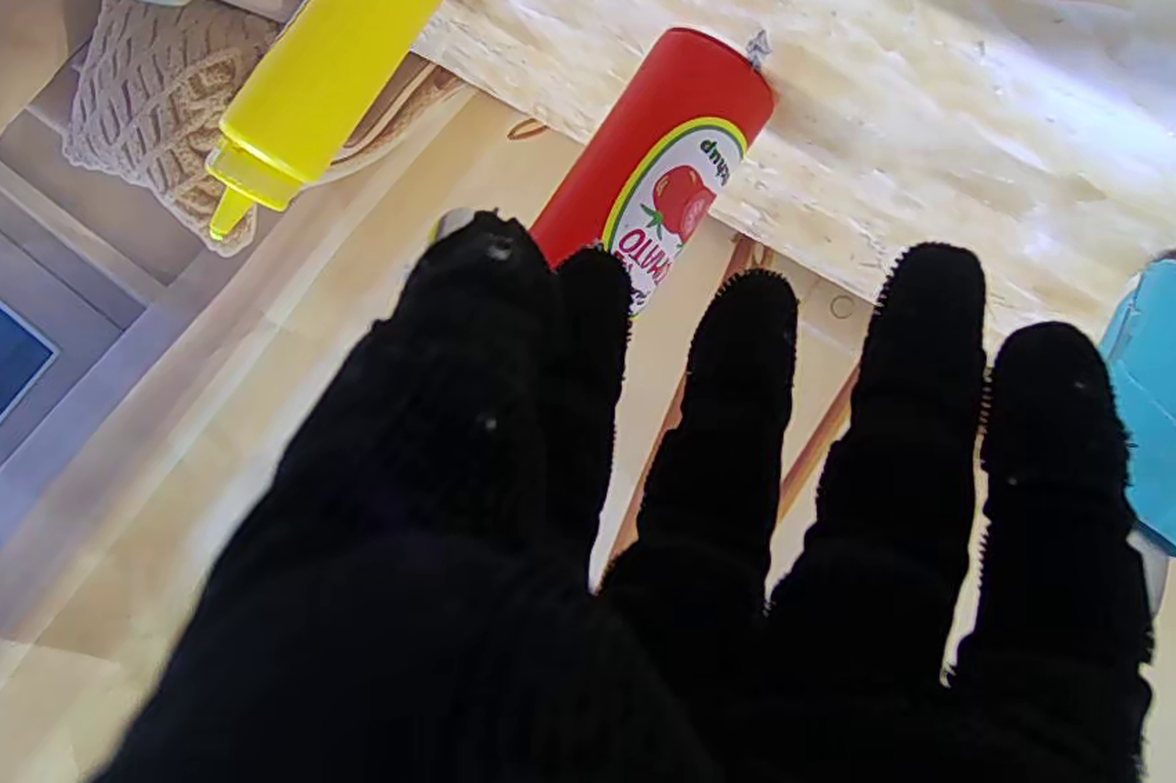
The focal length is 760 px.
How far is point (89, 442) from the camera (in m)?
0.496
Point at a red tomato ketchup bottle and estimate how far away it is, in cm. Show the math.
Position in the image: (632, 200)
Opposite edges: (600, 128), (712, 201)
Size in the image = sqrt((712 - 600)**2 + (201 - 128)**2) = 134 px
Real size ~ 4.3 cm
Depth = focal length * real size / size in the image = 760 * 4.3 / 134 = 24.4 cm
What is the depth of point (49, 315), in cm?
53.3
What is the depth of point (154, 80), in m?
0.585
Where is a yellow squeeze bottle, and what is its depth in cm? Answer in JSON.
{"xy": [330, 62], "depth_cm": 32.6}
